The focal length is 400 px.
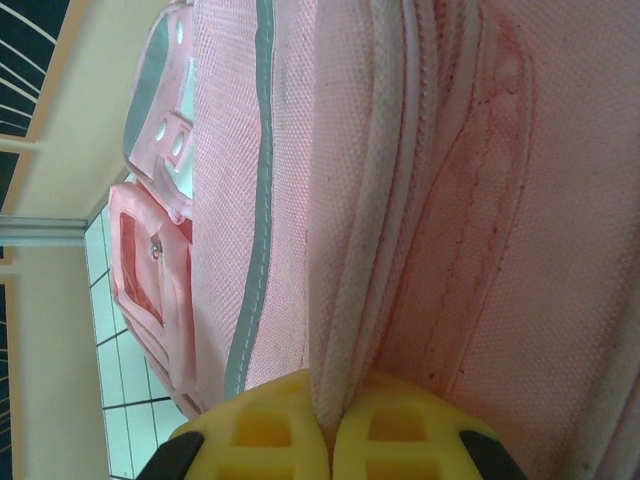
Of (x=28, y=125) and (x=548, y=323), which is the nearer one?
(x=548, y=323)

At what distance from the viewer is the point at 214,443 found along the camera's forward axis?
0.220ft

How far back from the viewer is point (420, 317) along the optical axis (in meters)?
0.096

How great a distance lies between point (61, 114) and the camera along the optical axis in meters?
0.453

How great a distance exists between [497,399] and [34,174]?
659 millimetres

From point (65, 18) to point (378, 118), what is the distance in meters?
0.394

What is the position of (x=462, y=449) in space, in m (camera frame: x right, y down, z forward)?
(0.023, 0.034, 0.064)

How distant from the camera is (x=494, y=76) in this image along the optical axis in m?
0.089

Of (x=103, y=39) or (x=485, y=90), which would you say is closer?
(x=485, y=90)

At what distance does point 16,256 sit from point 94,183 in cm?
21.6

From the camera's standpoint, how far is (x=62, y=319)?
0.682 m

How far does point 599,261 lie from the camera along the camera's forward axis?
80 mm

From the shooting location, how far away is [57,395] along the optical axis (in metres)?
0.642

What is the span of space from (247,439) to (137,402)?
0.538m

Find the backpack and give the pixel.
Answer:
[399, 150]

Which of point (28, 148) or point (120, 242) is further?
point (28, 148)

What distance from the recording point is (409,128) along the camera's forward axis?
0.254ft

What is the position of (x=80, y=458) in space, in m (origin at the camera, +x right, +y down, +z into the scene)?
(-0.387, 0.346, 0.632)
